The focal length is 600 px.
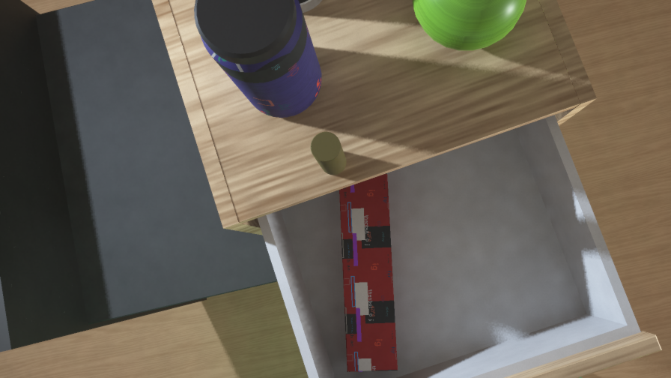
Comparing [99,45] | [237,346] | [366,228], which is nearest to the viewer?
[366,228]

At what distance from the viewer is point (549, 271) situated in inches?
22.63

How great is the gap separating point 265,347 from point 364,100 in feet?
5.191

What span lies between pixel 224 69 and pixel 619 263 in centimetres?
180.6

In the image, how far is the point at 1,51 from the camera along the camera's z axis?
1087mm

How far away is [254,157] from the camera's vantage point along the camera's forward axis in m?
0.474

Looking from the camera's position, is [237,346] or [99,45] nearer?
[99,45]

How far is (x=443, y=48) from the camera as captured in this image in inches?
18.58

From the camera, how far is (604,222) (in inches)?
74.30

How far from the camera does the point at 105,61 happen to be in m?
1.223

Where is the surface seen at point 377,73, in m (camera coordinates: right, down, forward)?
(0.033, -0.092, 0.474)

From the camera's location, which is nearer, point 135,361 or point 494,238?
point 494,238

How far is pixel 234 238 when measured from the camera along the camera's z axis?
1.163 m

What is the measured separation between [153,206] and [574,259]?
86.0 centimetres

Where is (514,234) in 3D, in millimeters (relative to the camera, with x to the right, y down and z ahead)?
(174, 44, 581)

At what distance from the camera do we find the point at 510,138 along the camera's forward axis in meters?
0.592

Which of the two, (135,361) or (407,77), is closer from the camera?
(407,77)

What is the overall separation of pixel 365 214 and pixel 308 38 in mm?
215

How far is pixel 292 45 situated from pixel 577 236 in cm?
31.5

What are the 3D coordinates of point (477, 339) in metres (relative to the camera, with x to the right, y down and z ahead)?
(0.136, 0.144, 0.573)

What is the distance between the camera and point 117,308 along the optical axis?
1.165 m

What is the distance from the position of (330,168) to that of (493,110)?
0.138m

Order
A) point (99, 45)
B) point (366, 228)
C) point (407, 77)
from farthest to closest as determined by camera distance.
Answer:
1. point (99, 45)
2. point (366, 228)
3. point (407, 77)
